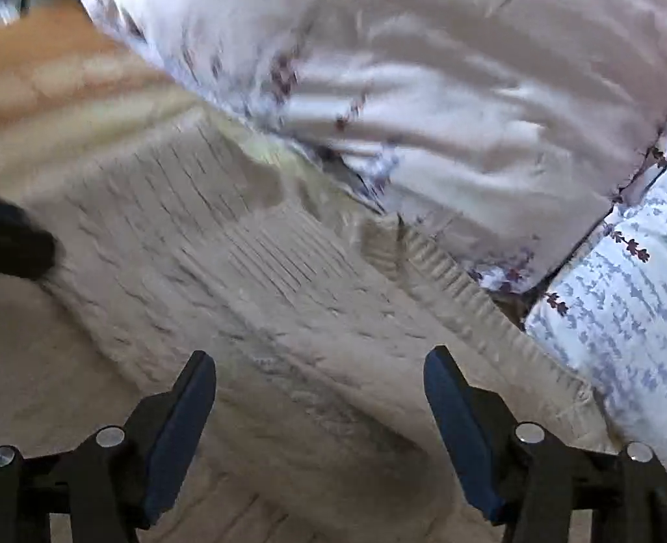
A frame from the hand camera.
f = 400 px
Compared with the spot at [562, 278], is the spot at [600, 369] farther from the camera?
no

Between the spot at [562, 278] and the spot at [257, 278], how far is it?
20.5 centimeters

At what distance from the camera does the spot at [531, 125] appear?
22.4 centimeters

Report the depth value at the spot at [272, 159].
27.9 centimeters

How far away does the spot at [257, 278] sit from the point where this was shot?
19.5 centimeters

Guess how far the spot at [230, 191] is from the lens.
22.7 centimeters

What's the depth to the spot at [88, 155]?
21.2 centimeters

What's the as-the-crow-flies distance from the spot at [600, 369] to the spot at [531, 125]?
16.6 centimeters

